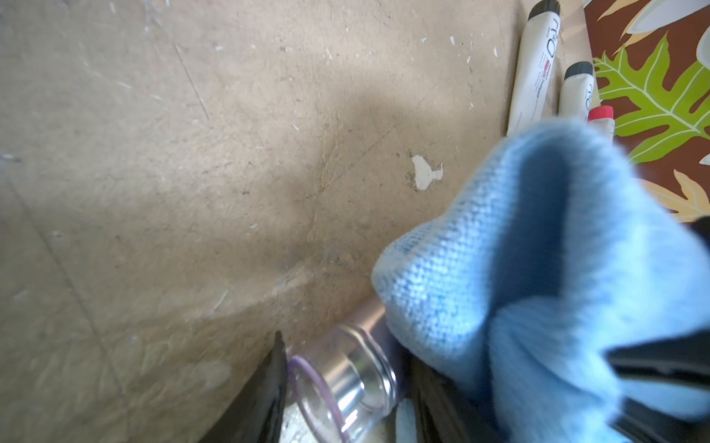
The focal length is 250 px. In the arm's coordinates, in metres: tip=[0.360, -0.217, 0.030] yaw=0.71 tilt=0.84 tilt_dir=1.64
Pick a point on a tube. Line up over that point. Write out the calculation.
Tube: at (346, 368)
Where the gripper would land: (352, 357)
Gap right in the picture ≈ -0.007 m
Gap up in the picture ≈ 0.001 m
Picture right, in the arm's axes = (cos(yaw), sin(yaw)) = (cos(0.71), sin(0.71)) = (0.758, 0.652)
Picture up, in the arm's axes = (-sin(yaw), cos(yaw)) = (-0.652, 0.758)
Move = gap right × picture right + gap up × picture up = -0.007 × (0.758, 0.652) + 0.001 × (-0.652, 0.758) = (-0.006, -0.004) m
New position = tip + move = (0.360, -0.217) + (-0.006, -0.004) = (0.354, -0.221) m
Distance to move = √((-0.006)² + (-0.004)²) = 0.007 m
Lined up to begin with (within 0.02 m)? 0.007 < 0.02, so yes
